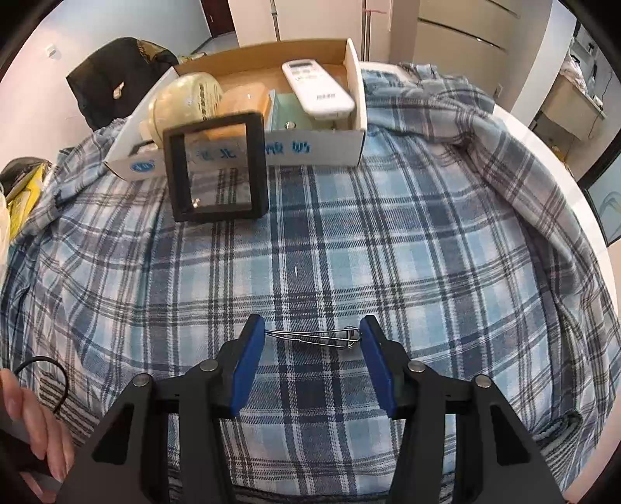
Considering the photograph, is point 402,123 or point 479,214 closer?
point 479,214

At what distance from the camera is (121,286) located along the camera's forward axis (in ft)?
0.486

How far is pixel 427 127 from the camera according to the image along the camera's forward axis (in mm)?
172

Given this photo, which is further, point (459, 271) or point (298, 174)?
point (298, 174)

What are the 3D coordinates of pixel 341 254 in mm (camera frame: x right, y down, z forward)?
(20, -3, 147)

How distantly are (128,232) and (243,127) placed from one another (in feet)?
0.447

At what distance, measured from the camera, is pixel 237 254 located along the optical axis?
0.152 meters

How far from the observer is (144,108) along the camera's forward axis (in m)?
0.185

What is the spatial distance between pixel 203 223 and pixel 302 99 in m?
0.123

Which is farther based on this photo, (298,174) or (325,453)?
(298,174)

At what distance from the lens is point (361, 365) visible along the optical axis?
12.2 centimetres

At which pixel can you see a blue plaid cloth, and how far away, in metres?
(388,240), 0.149 metres

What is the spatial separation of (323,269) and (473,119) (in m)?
0.172

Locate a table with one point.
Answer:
[559, 171]

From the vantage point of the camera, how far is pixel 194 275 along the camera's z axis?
14.9 cm

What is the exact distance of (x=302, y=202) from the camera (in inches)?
6.42

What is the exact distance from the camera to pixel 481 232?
14.5 centimetres

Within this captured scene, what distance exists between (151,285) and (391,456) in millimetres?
197

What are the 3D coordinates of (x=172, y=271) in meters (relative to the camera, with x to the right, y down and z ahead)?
(-0.098, 0.009, 0.151)
